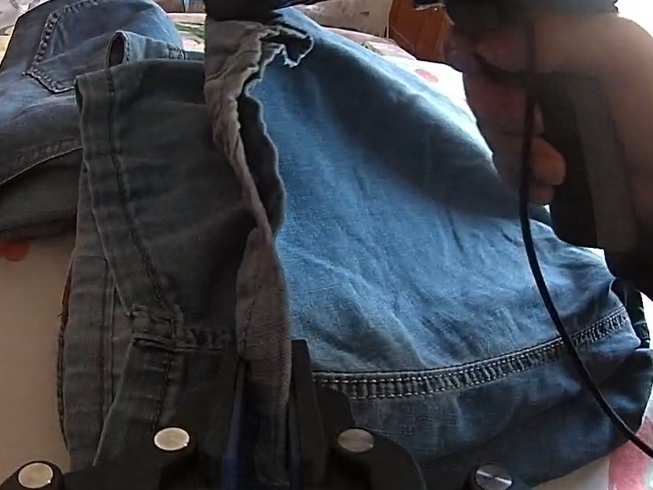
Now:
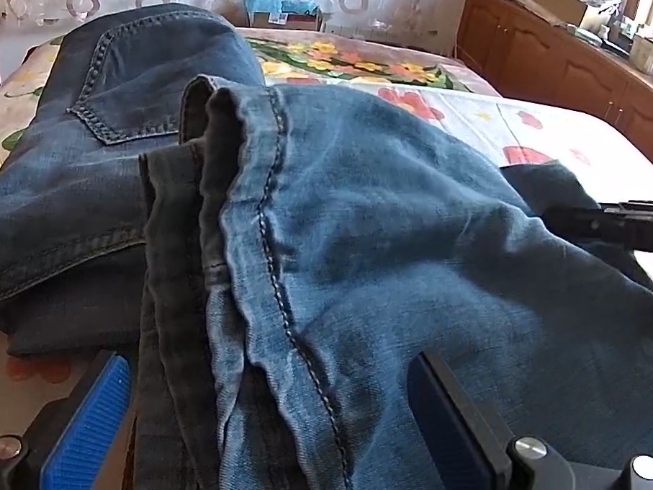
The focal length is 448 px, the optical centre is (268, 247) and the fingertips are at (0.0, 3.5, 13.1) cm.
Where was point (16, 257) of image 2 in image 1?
out of view
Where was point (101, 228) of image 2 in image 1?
[53, 140]
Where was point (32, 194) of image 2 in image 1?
[1, 123]
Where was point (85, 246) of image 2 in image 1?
[41, 152]
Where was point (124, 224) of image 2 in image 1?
[69, 137]
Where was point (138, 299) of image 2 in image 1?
[77, 181]
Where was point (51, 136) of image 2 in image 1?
[12, 89]
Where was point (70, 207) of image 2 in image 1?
[30, 127]
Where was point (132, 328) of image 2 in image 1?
[74, 206]
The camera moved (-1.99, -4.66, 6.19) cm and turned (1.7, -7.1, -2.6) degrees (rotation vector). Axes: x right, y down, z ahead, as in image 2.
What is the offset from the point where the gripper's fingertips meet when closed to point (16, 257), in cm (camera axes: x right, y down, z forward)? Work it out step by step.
In image 1: out of view, so can't triangulate
Estimated depth ≈ 14.7 cm
Right of the camera ≈ -9.4 cm
Down from the camera ≈ 0.4 cm
Offset = (right, down, depth) - fingertips = (-9.4, 0.4, 14.7) - (0.0, 3.5, 13.1) = (-9.4, -3.1, 1.6) cm
Would the fingertips close on that exact spot? no
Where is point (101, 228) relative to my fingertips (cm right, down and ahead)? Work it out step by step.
In image 1: (53, 140)
Lens distortion: too large to triangulate
Estimated depth ≈ 15.8 cm
Right of the camera ≈ -6.2 cm
Down from the camera ≈ -0.7 cm
Offset = (right, down, depth) - fingertips = (-6.2, -0.7, 15.8) - (0.0, 3.5, 13.1) = (-6.2, -4.2, 2.7) cm
Would the fingertips close on that exact spot? no
